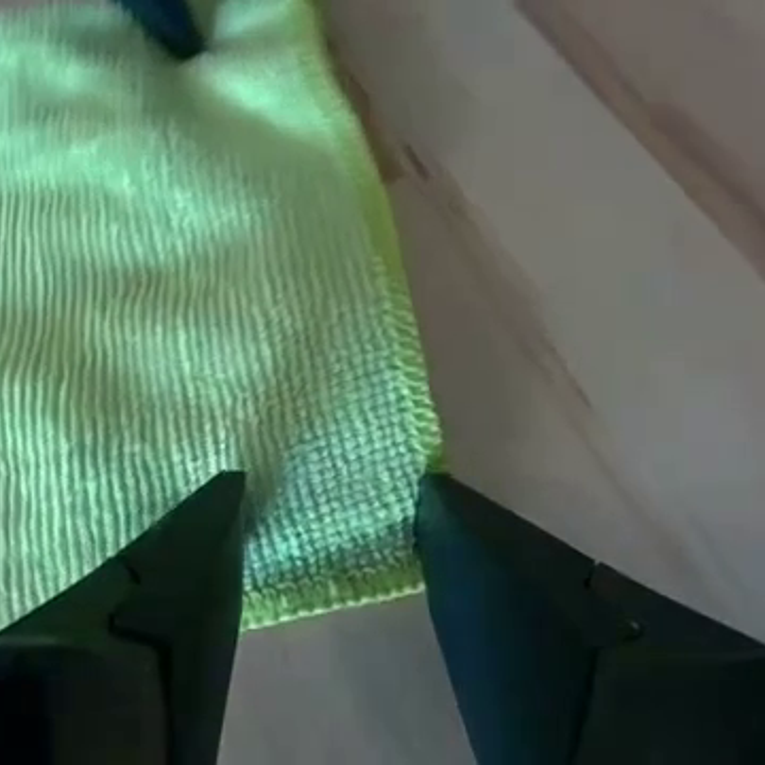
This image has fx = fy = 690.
Measured from the camera, the green towel at column 1, row 277 is 0.136 m away.
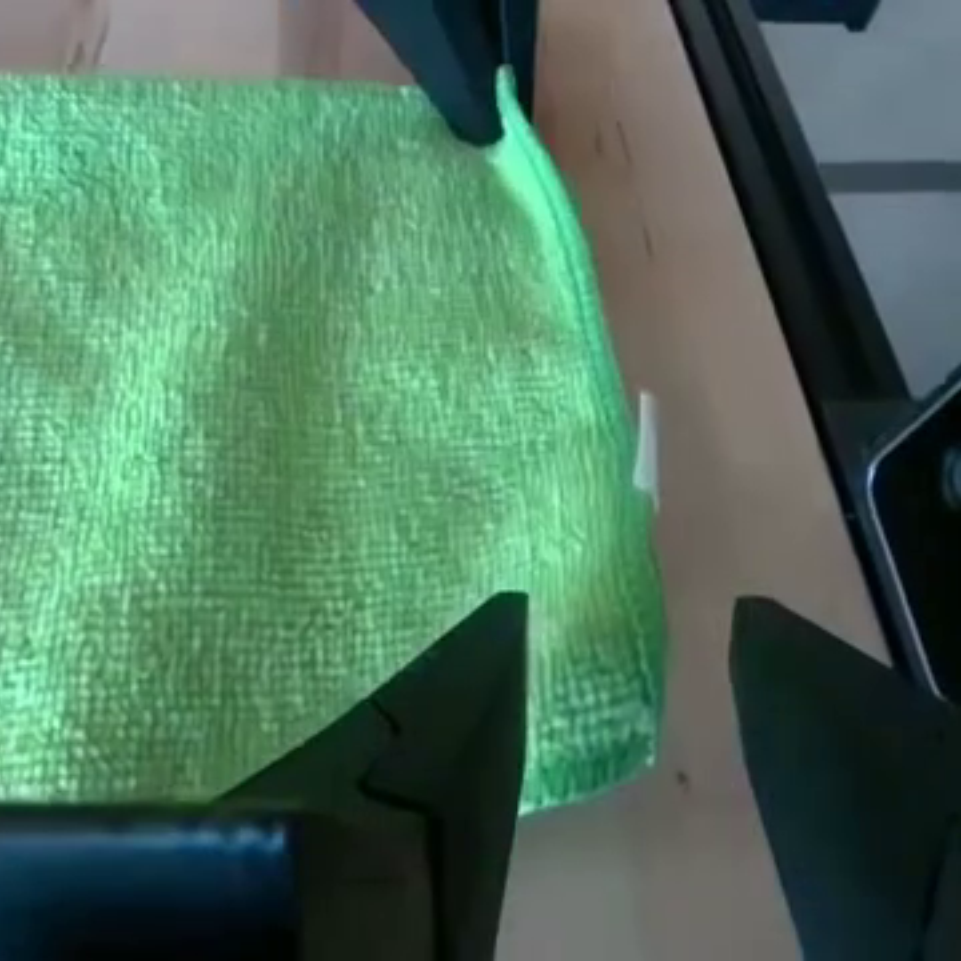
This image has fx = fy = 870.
Measured from the camera, the green towel at column 166, row 404 is 0.139 m away.
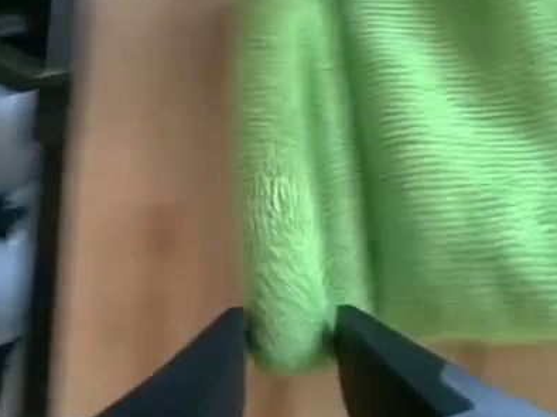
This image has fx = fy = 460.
Measured from the camera, the lime-green towel at column 467, row 123 is 0.116 m away.
